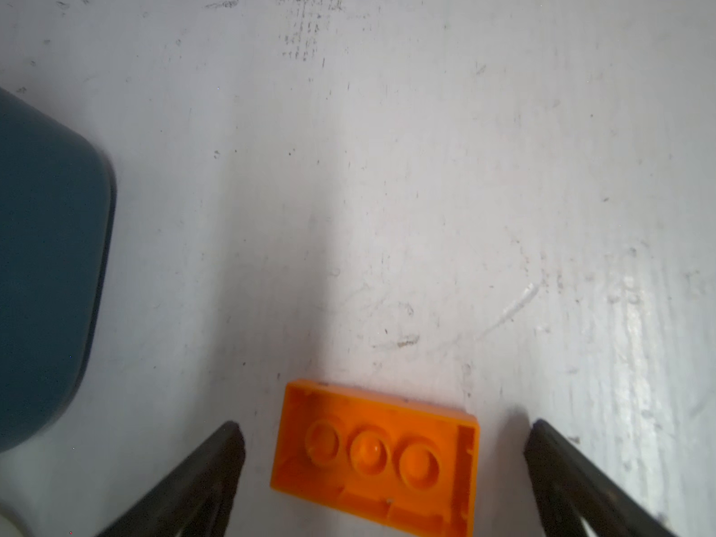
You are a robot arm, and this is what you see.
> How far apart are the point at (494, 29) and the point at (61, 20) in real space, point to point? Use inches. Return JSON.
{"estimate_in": 10.5}
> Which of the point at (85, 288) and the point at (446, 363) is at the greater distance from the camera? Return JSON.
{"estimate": "point at (85, 288)"}
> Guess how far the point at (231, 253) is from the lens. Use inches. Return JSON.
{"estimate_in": 5.5}
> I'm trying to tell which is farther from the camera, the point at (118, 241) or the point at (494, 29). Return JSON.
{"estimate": "point at (118, 241)"}
